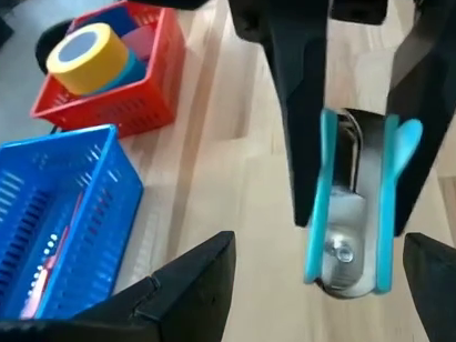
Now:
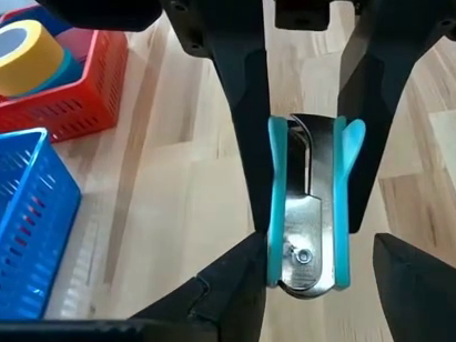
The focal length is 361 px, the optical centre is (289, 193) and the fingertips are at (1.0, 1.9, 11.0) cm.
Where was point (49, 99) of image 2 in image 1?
[116, 97]
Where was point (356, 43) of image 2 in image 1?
[417, 41]
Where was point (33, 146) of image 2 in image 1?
[103, 141]
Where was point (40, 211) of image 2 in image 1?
[108, 203]
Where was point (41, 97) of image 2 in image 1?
[109, 95]
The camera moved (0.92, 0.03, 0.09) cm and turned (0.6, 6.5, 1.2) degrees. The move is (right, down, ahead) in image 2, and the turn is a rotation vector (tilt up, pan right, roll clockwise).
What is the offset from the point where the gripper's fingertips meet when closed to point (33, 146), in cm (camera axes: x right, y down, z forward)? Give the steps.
Same point in image 1: (103, 141)
Lens distortion: small
Corrected for the turn = (103, 141) rotated by (-0.6, -6.5, -1.2) degrees = (47, 146)
Parallax in x = 47 - 33 = 14 px
Pixels from centre = 47 - 289 = -242 px
Depth = (focal length * move right - pixels from centre * move ahead) / parallax = (361 * 0.92 - (-242) * 0.09) / 14 = (332.12 - (-21.78)) / 14 = 353.9 / 14 = 25.3 cm
Right of the camera ~ -18.2 cm
Down from the camera ~ -3.4 cm
Offset = (right, down, depth) - fingertips = (-18.2, -3.4, 25.3) - (1.0, 1.9, 11.0) = (-19.2, -5.3, 14.3) cm
Between the fingers? no
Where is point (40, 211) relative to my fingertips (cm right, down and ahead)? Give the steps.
Same point in image 1: (108, 203)
Lens distortion: small, but the parallax is too slight for a reliable depth
Estimated depth ~ 22.9 cm
Right of the camera ~ -16.0 cm
Down from the camera ~ 1.1 cm
Offset = (right, down, depth) - fingertips = (-16.0, 1.1, 22.9) - (1.0, 1.9, 11.0) = (-17.0, -0.8, 11.9) cm
Between the fingers? no
